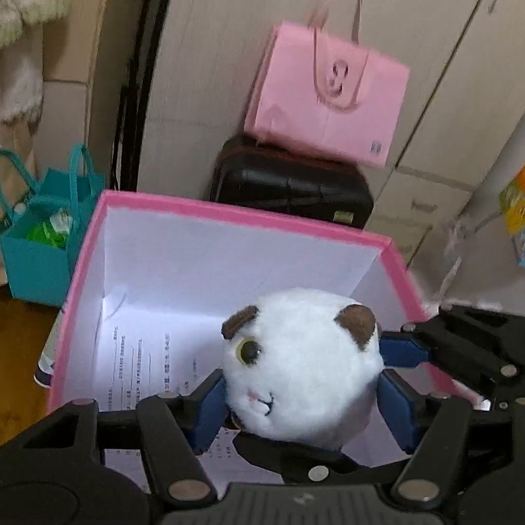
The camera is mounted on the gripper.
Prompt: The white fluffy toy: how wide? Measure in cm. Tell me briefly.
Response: Maybe 6.0 cm.

